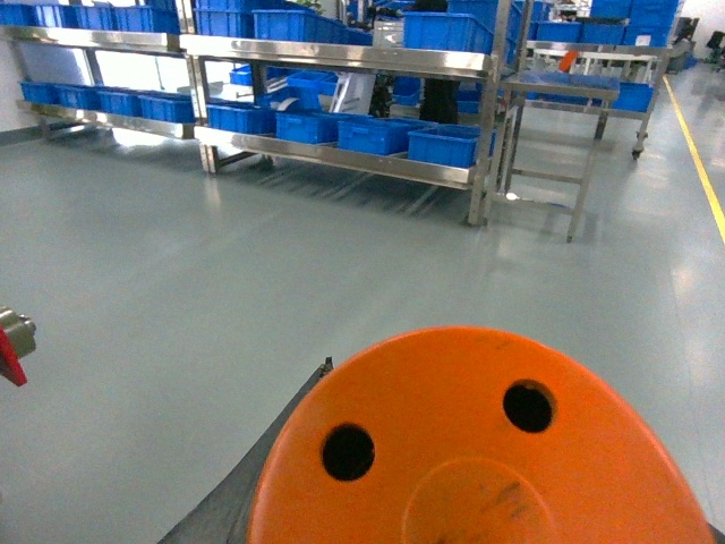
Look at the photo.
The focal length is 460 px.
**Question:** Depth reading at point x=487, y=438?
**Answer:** 0.078 metres

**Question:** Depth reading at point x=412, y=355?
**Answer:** 0.086 metres

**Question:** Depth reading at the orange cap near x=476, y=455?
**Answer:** 0.076 metres

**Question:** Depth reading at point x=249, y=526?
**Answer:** 0.072 metres

